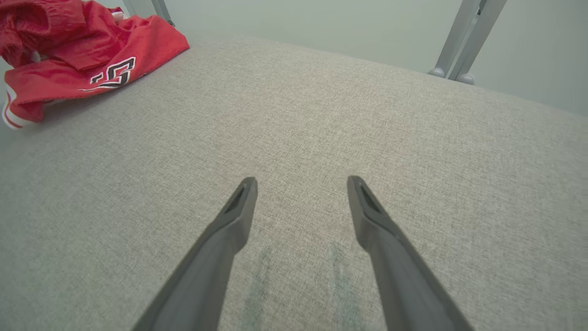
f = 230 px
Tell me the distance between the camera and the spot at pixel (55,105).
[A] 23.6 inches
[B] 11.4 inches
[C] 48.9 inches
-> B
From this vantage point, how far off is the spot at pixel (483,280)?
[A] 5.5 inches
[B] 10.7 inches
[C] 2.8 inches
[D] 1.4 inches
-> A
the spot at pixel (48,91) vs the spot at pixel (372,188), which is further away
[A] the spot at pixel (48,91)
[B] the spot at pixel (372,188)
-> A
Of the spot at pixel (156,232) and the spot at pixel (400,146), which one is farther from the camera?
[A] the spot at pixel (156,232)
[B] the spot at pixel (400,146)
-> B
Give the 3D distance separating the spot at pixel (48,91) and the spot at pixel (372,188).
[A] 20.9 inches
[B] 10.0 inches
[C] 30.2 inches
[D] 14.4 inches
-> D
